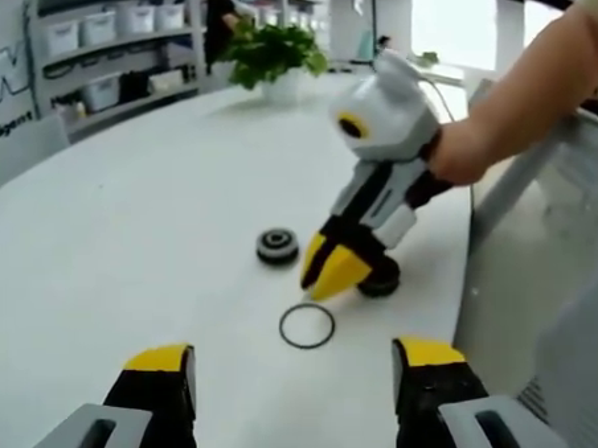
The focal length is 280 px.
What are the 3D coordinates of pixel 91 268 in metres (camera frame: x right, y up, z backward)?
(-0.246, -0.056, -0.267)

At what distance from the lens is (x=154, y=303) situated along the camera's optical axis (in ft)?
0.762

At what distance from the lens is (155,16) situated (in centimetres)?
160.5

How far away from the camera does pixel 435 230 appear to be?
1.007ft

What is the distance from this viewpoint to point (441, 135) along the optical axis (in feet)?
0.674

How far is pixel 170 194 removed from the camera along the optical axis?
15.82 inches

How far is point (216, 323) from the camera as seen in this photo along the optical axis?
0.218 metres

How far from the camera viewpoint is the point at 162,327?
0.694ft

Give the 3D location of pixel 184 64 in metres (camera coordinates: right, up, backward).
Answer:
(-1.199, 1.689, -2.448)

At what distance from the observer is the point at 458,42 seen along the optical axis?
143.29 inches

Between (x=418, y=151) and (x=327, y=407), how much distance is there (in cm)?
19.7

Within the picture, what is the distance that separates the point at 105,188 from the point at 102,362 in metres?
0.382

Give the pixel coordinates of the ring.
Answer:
(307, 327)

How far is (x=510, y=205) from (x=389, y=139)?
0.229 meters

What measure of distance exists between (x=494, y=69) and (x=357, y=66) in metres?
3.609

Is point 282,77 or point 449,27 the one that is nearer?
point 282,77

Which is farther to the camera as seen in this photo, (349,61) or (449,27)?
(449,27)
